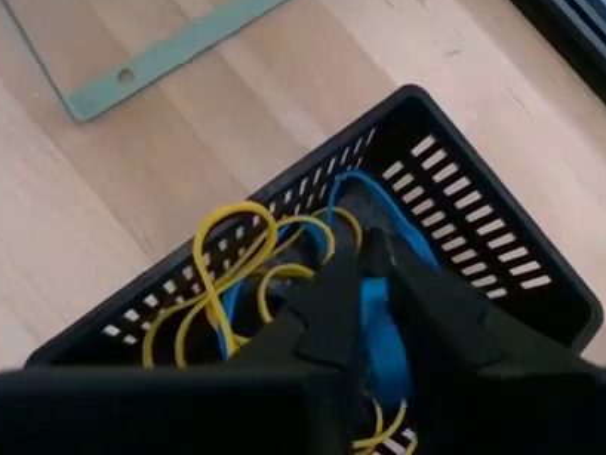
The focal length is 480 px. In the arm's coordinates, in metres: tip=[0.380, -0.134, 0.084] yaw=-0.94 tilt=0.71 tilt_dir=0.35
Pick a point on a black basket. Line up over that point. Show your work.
Black basket: at (402, 144)
Where the gripper would land: (302, 302)
Offset right in the image ≈ 0.034 m
Offset up in the image ≈ 0.060 m
Image right, in the arm's axes = (cos(yaw), sin(yaw)) = (cos(-0.94), sin(-0.94)) = (0.590, -0.808)
Image up, in the arm's axes = (-sin(yaw), cos(yaw)) = (0.808, 0.590)
Move = offset right × image right + offset up × image up = 0.034 × (0.590, -0.808) + 0.060 × (0.808, 0.590) = (0.069, 0.008) m
Target = tip + move = (0.380, -0.134) + (0.069, 0.008) = (0.449, -0.126) m
Length of the move = √(0.069² + 0.008²) = 0.069 m
Lined up already (within 0.02 m)? 0.069 ≥ 0.02, so no
